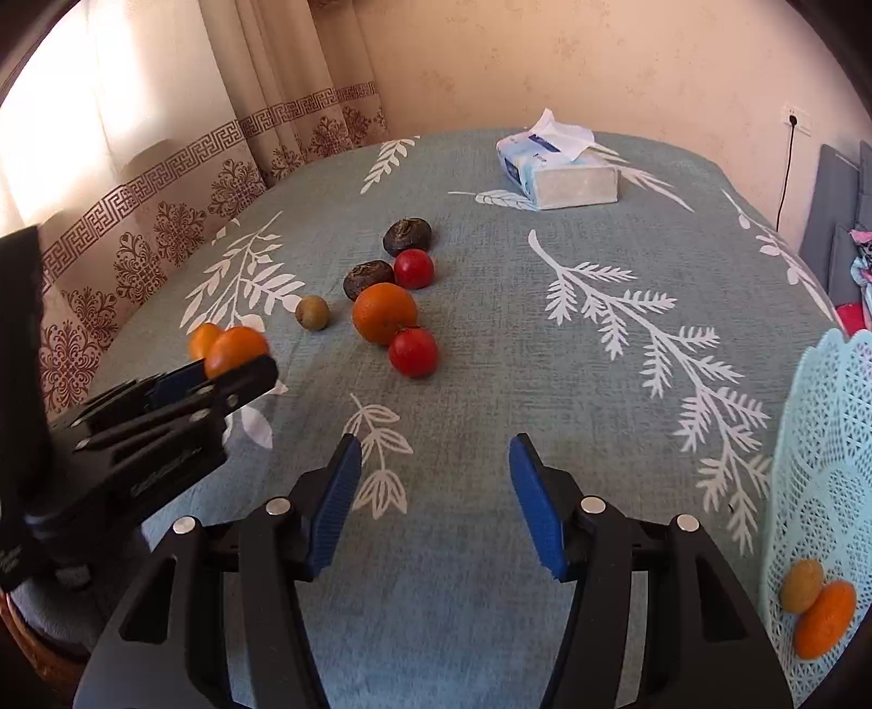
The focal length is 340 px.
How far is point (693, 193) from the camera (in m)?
0.271
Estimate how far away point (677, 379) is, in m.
0.151
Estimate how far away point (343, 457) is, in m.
0.103
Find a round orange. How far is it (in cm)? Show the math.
Position in the image: (386, 308)
Endpoints: (357, 330), (409, 294)
Span in the image = sqrt((409 - 357)^2 + (330 - 294)^2) = 63 px
Physical span: about 3.8 cm
Distance from the camera = focal length * physical span / span in the image = 340 * 3.8 / 63 = 20.5 cm
